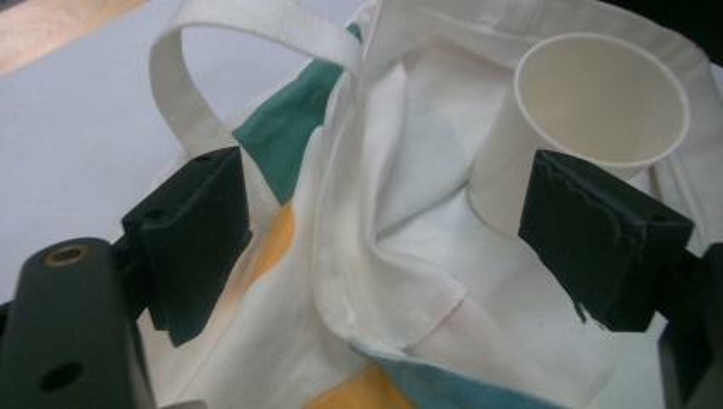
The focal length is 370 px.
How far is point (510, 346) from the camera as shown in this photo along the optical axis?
0.523ft

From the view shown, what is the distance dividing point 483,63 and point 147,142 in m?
0.241

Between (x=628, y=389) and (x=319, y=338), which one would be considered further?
(x=628, y=389)

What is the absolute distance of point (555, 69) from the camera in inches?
7.49

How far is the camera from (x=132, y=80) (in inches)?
10.74

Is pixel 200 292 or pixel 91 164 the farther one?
pixel 91 164

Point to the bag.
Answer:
[375, 212]

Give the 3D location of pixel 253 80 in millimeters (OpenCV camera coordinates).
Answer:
(-84, -96, 285)

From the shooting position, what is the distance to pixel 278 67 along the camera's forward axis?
29.5cm

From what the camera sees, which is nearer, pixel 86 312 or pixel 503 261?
pixel 86 312

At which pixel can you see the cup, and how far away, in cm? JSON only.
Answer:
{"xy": [589, 120], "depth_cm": 20.5}

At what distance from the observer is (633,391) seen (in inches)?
7.91

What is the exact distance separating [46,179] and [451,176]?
0.253 metres

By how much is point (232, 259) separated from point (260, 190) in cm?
11.6

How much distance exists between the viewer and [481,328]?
15.4 cm

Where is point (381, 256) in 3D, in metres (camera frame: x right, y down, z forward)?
(0.008, 0.021, 0.153)

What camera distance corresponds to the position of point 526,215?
101 millimetres

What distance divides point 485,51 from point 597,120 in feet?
0.306

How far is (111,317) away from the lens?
55mm
